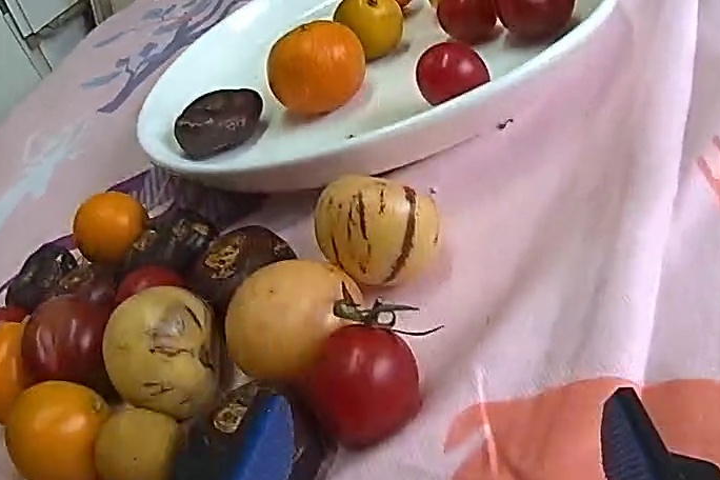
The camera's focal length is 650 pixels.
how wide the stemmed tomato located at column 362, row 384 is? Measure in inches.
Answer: ~1.2 inches.
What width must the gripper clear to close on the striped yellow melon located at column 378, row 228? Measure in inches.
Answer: ~1.6 inches.
